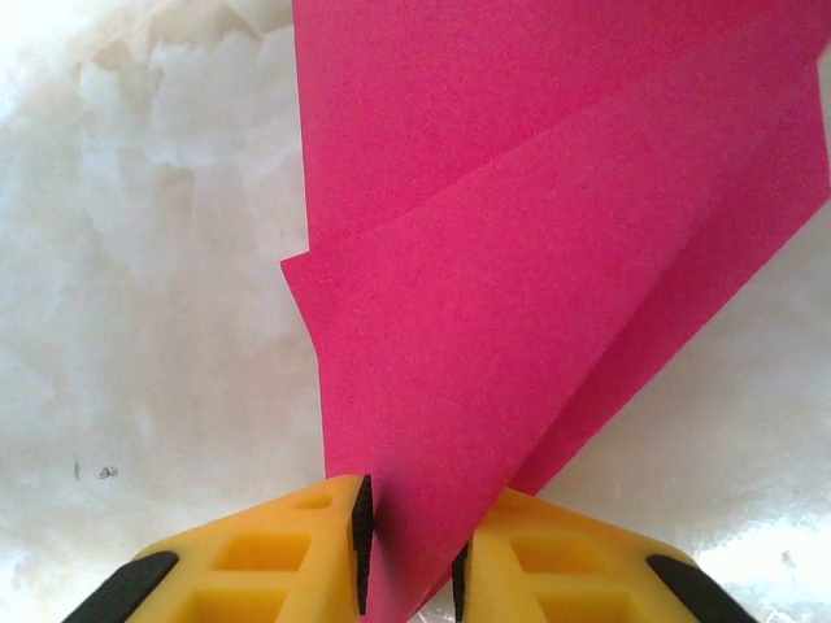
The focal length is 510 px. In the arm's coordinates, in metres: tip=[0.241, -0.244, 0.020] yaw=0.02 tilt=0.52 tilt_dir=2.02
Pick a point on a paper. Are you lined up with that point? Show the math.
Paper: pixel (540, 204)
Spot straight below the gripper: (411, 502)
Error right in the picture ≈ 0.023 m
Error up in the picture ≈ 0.053 m
Picture right, in the arm's axes = (cos(yaw), sin(yaw)) = (cos(0.02), sin(0.02)) = (1.000, 0.020)
Picture up, in the arm's axes = (-sin(yaw), cos(yaw)) = (-0.020, 1.000)
Move = error right · picture right + error up · picture up = 0.023 · (1.000, 0.020) + 0.053 · (-0.020, 1.000) = (0.022, 0.053) m
Goal = tip + move = (0.241, -0.244) + (0.022, 0.053) = (0.263, -0.191) m
Distance to move = √(0.022² + 0.053²) = 0.057 m
Lined up (within 0.02 m)? 0.057 ≥ 0.02, so no
